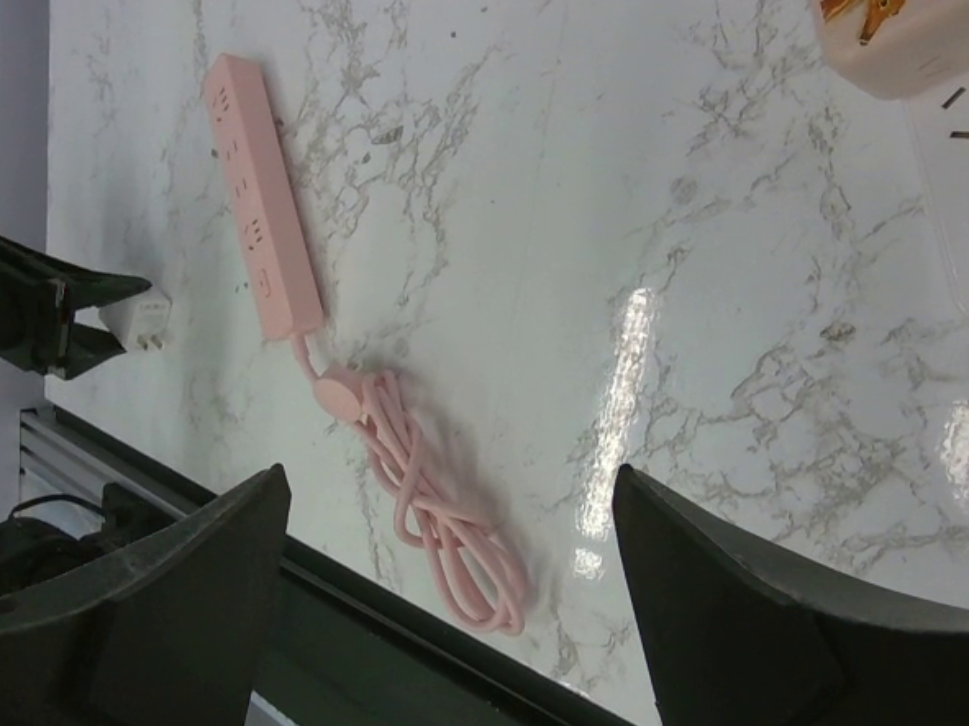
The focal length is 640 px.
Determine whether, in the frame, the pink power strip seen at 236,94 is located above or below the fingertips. The pink power strip seen at 236,94 appears above the fingertips in the frame.
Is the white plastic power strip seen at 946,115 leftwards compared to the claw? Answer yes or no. no
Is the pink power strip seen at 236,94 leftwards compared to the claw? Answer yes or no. yes
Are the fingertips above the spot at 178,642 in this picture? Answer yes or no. Yes.
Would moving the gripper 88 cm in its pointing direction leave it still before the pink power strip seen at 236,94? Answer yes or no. no
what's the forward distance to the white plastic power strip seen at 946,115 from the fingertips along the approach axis Around 14.0 cm to go.
